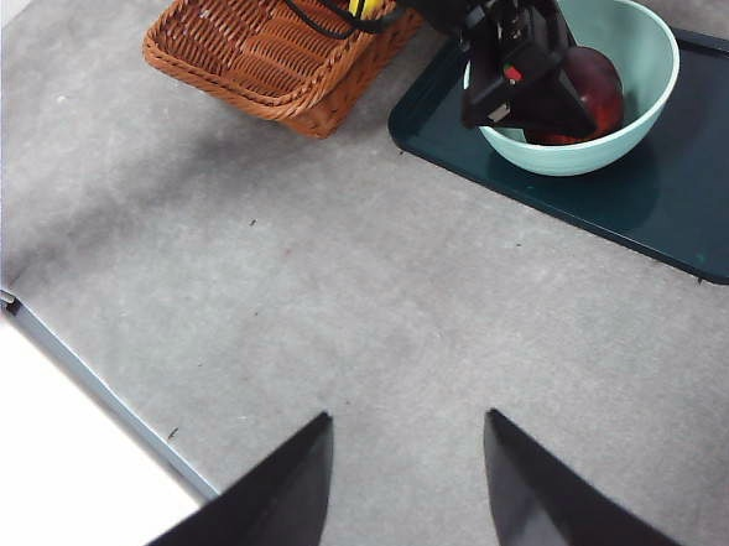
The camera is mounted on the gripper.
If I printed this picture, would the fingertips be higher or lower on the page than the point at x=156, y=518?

higher

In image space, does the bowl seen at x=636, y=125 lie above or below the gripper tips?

above

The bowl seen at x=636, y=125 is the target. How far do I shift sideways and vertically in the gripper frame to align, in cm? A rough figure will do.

right 12 centimeters, up 5 centimeters

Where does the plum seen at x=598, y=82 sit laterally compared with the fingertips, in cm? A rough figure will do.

right 11 centimeters

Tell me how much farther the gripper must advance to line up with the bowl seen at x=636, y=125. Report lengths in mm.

203 millimeters

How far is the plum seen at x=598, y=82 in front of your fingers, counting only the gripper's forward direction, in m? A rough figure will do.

0.23 meters

